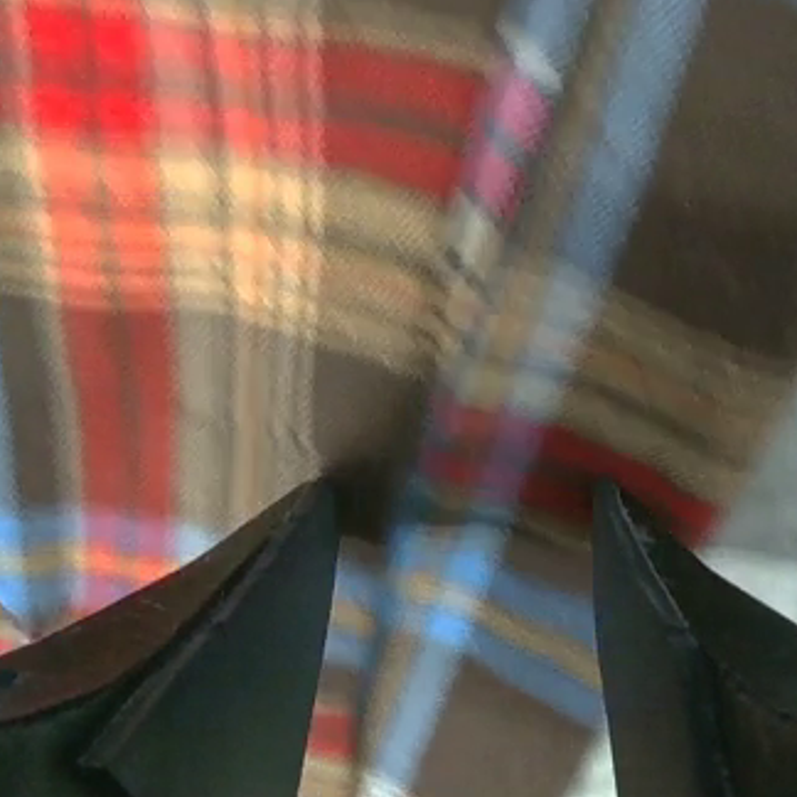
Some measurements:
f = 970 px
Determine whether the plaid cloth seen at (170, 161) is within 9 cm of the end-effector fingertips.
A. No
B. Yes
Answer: B. Yes
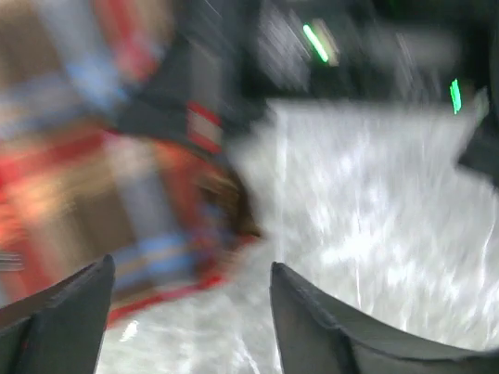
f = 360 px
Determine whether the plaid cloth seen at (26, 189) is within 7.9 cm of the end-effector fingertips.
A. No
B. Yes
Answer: A. No
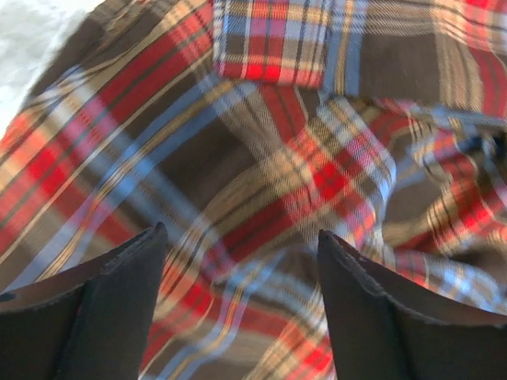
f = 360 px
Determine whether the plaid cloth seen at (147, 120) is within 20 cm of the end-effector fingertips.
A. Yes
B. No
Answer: A. Yes
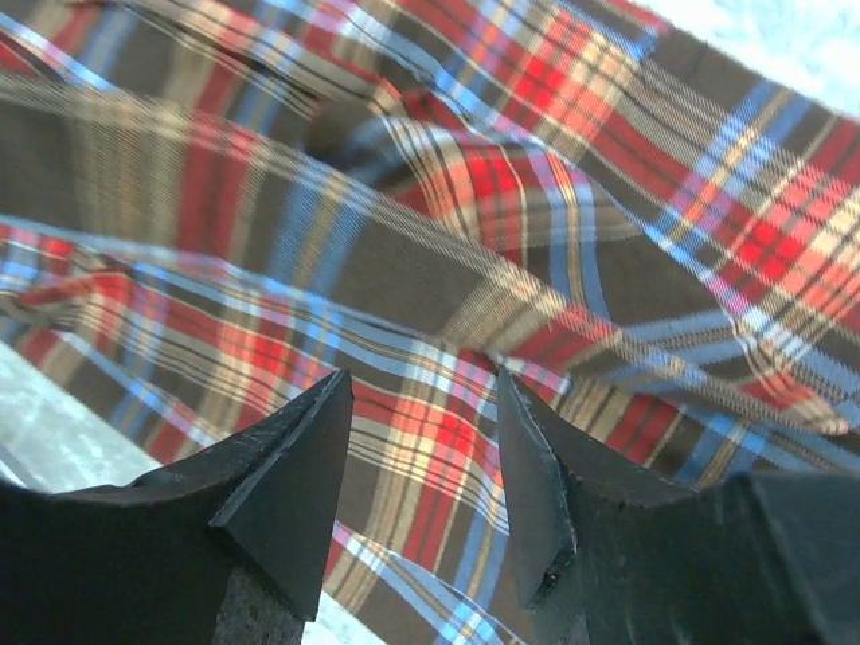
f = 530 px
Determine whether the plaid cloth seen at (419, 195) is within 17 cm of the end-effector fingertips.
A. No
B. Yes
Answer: B. Yes
